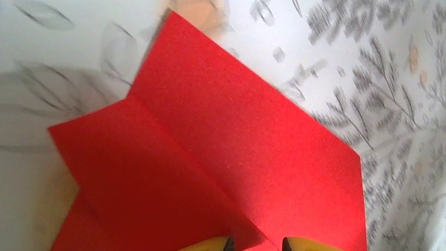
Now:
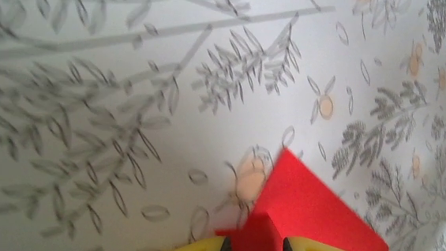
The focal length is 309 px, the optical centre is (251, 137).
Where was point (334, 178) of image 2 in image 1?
[312, 42]
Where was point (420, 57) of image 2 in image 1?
out of view
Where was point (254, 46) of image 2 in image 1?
out of view
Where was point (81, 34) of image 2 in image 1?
out of view
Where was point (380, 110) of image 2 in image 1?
out of view
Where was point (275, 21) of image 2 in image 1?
out of view
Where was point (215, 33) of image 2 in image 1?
out of view
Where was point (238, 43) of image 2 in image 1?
out of view
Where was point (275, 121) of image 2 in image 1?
out of view
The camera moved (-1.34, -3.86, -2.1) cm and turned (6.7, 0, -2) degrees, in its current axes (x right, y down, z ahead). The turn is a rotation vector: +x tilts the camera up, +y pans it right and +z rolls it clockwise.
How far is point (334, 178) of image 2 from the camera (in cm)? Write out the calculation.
Same point in image 1: (312, 42)
Lens distortion: small
With the camera's turn undone = (312, 42) rotated by (-6.7, 0, 2) degrees = (313, 82)
Parallax in y = 82 - 178 = -96 px
Pixels from centre = 82 - 137 = -55 px
Depth = (focal length * move down - pixels from centre * move ahead) / parallax = (309 * (-3.86) - (-55) * (-2.1)) / (-96) = (-1192.74 - 115.5) / (-96) = -1308.24 / (-96) = 13.6 cm
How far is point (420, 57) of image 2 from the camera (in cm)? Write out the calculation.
Same point in image 1: out of view, so can't triangulate
Depth ≈ 18.7 cm
